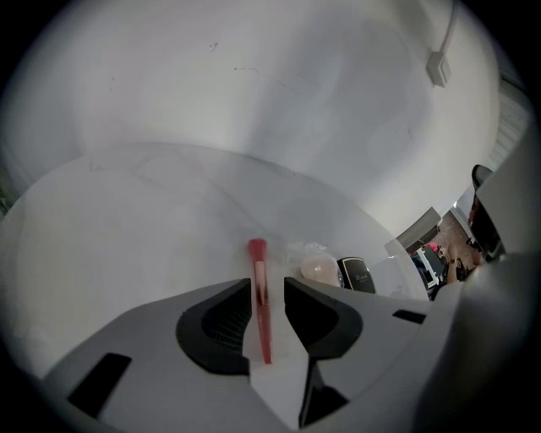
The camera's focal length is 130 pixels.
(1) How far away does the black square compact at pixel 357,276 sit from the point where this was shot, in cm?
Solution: 14.4 centimeters
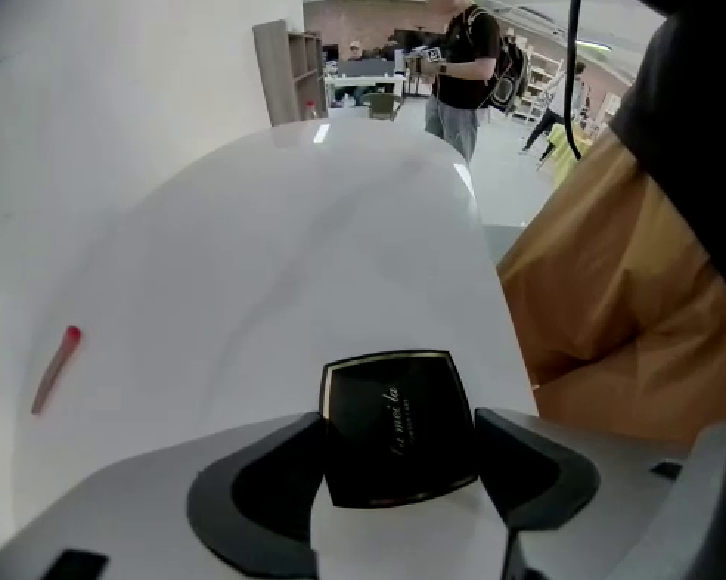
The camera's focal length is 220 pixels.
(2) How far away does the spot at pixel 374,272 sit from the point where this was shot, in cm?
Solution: 15.0 centimeters
